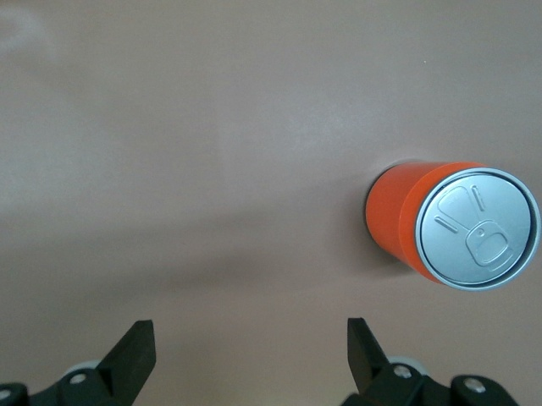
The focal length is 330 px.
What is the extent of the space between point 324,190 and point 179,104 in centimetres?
30.7

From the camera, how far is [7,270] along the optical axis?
2.051ft

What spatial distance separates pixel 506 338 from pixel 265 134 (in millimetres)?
621

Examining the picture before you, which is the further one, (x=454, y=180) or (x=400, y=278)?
(x=400, y=278)

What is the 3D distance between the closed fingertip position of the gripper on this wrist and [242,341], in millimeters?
529

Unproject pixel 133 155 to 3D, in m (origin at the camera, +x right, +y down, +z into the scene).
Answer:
(-0.257, -0.090, 0.599)

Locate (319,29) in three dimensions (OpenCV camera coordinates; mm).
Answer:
(82, -308, 572)

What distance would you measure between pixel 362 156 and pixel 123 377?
21.66 inches

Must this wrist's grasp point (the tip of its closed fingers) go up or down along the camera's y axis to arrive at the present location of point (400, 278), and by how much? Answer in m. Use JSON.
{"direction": "down", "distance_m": 0.084}

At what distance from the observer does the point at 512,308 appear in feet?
2.09

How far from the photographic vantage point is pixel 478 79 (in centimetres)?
58.3

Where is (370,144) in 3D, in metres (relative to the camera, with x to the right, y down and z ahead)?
(0.178, -0.110, 0.598)

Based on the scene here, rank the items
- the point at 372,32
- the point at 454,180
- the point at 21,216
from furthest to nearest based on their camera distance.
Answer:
the point at 21,216 → the point at 372,32 → the point at 454,180

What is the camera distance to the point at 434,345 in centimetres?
64.7

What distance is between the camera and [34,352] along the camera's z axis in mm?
646

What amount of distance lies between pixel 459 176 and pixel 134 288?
583 millimetres

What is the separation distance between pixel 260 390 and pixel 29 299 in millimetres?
490

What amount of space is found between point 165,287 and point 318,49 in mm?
524

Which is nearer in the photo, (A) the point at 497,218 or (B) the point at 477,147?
(A) the point at 497,218

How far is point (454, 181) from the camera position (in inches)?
15.88

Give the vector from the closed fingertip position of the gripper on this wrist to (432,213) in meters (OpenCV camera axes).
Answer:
(0.210, -0.048, 0.244)

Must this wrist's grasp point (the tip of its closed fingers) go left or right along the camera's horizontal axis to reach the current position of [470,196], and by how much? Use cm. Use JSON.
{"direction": "right", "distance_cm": 25.6}

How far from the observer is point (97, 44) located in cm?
57.5

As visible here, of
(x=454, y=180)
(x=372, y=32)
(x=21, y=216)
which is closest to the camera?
(x=454, y=180)

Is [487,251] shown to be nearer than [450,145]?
Yes

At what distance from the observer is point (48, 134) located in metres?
0.59

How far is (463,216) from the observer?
1.336 feet
